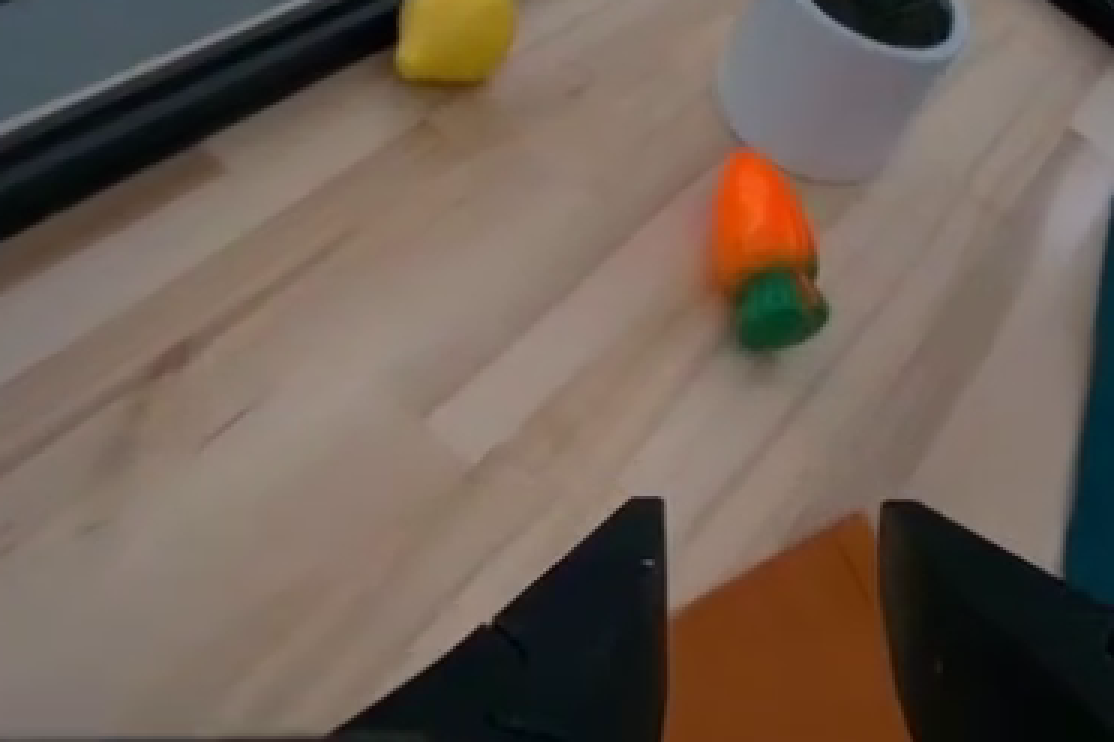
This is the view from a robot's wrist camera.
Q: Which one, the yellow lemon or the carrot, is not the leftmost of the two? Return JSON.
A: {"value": "the carrot"}
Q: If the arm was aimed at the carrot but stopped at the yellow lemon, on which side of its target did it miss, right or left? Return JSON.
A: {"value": "left"}
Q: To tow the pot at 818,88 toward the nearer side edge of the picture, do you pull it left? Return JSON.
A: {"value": "no"}
